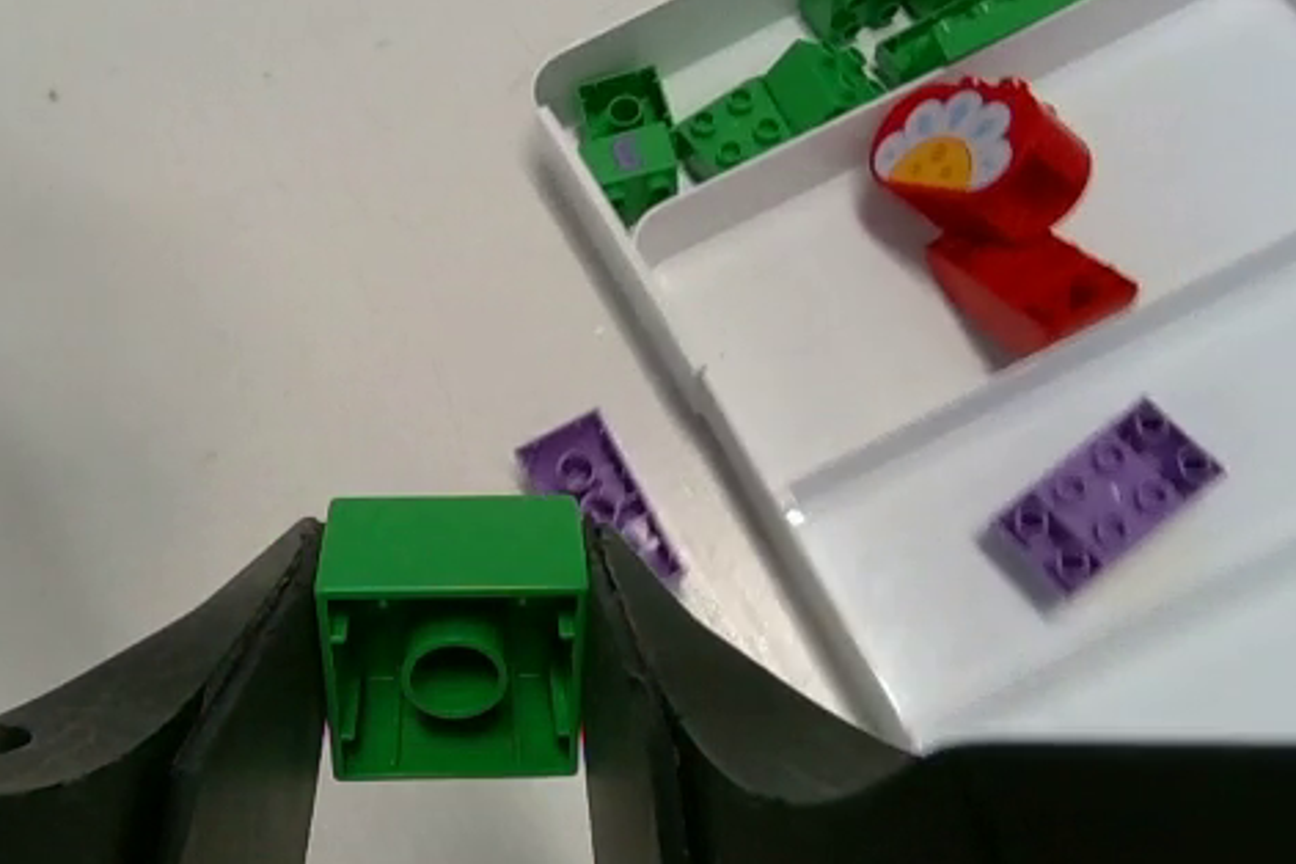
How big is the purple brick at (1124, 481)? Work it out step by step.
Real span ≈ 6.4 cm
Endpoints: (1023, 566), (1184, 432)
Apparent span = sqrt((1184 - 1023)^2 + (566 - 432)^2) = 209 px
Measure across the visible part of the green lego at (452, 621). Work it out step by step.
Real span ≈ 3.6 cm
Endpoints: (452, 499), (452, 777)
Apparent span = 777 - 499 = 278 px
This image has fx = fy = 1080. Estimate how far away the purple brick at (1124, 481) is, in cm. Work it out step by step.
Distance = focal length * real span / apparent span = 1080 * 6.4 / 209 = 33.1 cm
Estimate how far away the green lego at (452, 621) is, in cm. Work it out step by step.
Distance = focal length * real span / apparent span = 1080 * 3.6 / 278 = 14.0 cm
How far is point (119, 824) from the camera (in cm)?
6.3
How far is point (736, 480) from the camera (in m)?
0.365
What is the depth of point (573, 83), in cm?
40.1
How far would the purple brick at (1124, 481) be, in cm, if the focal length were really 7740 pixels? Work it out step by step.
Distance = focal length * real span / apparent span = 7740 * 6.4 / 209 = 237.0 cm
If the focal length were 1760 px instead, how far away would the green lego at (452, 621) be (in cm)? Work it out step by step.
Distance = focal length * real span / apparent span = 1760 * 3.6 / 278 = 22.8 cm
